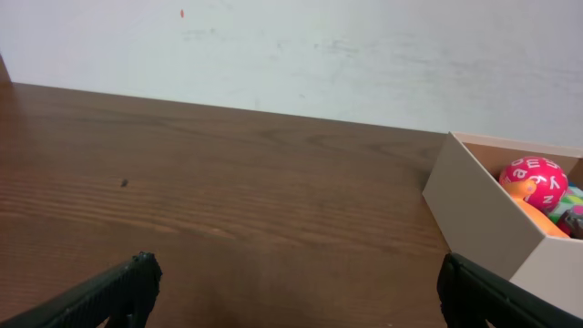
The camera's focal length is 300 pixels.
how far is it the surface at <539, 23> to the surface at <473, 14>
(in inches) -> 4.8 inches
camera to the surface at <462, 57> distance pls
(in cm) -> The depth is 54.6 centimetres.
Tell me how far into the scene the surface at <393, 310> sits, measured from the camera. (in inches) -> It's 10.5 inches away.
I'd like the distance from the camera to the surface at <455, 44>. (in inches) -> It's about 21.0 inches away.
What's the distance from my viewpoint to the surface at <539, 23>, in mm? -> 514 millimetres or so.
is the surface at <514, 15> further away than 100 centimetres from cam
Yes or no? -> No
